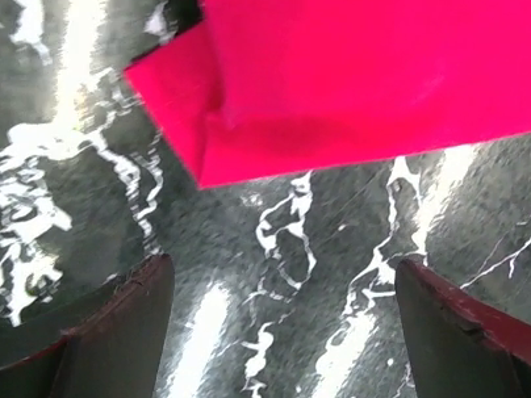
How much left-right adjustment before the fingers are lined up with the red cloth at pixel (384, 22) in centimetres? Should be 2.8 cm to the right.
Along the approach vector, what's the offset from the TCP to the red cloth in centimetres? It's 5.4 cm.
